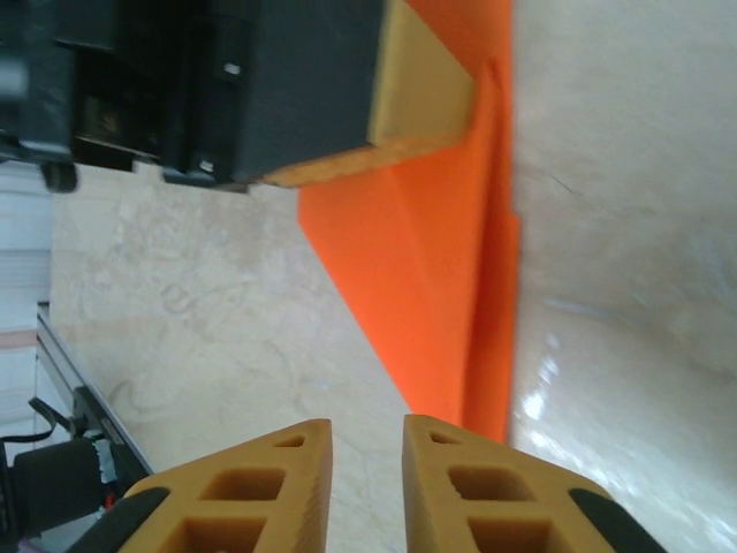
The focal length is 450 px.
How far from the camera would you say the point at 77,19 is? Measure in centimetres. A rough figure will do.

9

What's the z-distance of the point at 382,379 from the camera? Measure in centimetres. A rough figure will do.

17

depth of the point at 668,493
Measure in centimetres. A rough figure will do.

11

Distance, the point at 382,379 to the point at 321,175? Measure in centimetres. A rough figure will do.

8

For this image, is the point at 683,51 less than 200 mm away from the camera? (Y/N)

Y

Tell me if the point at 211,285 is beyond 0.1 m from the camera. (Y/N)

Y

